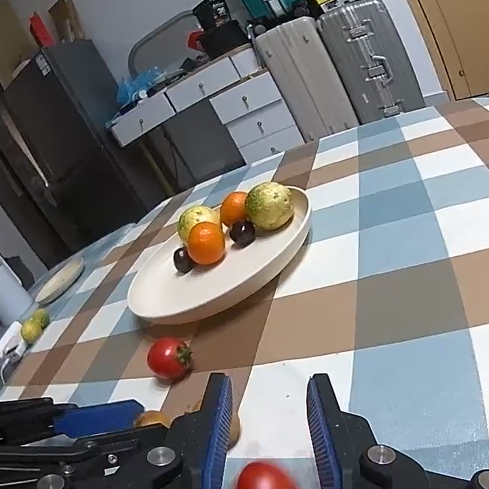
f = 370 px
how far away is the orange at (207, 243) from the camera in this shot From where the picture was taken, the orange at (207, 243) is about 33.9 cm away.
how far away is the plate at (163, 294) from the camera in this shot From where the picture was taken, the plate at (163, 294) is about 36.2 cm away.
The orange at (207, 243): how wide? The orange at (207, 243) is approximately 3.6 cm in width.
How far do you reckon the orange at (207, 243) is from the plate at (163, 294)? Measured in 3D, the distance from the orange at (207, 243) to the plate at (163, 294) is 7.1 cm.
